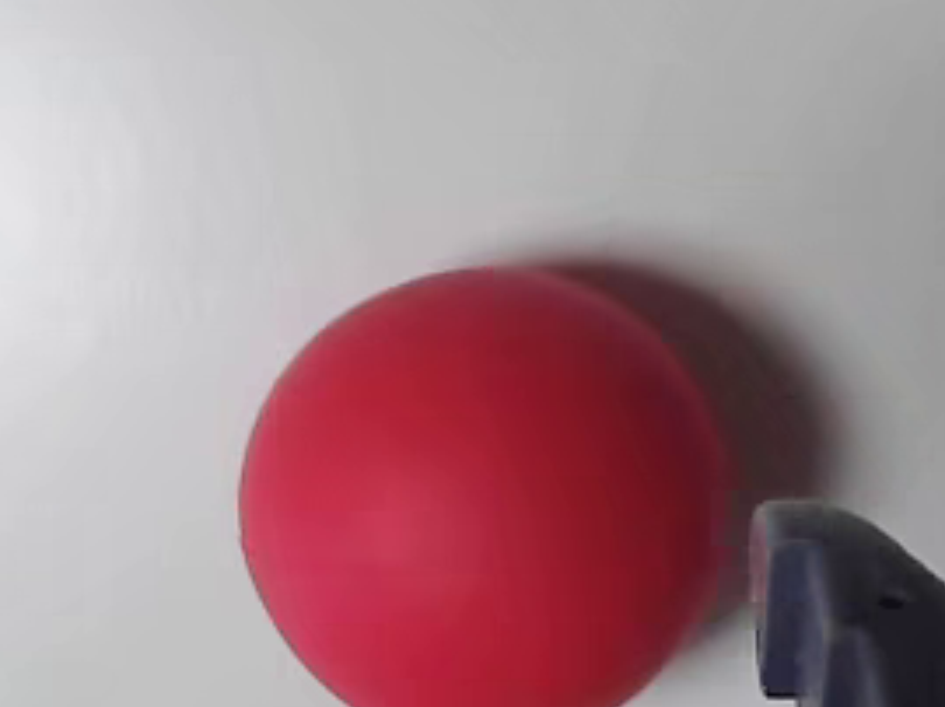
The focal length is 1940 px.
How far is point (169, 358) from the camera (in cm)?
26.3
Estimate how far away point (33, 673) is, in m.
0.263
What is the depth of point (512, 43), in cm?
26.3
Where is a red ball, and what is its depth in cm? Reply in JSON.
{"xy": [481, 505], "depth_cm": 20.8}
